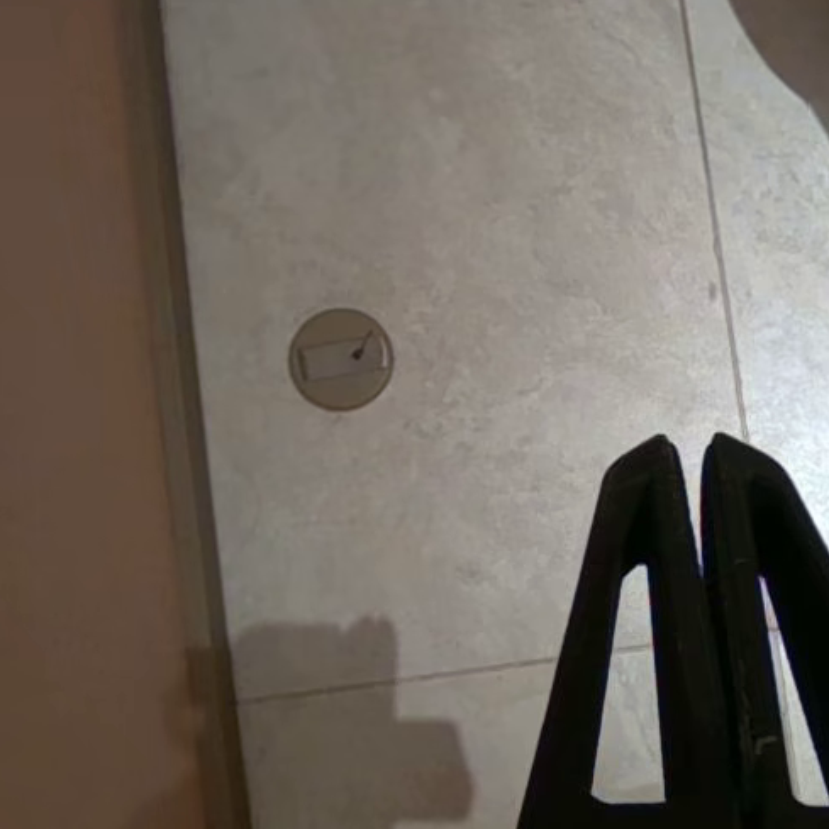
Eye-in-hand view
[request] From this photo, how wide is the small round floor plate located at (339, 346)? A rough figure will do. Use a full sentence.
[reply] The true width of the small round floor plate located at (339, 346) is 6cm.
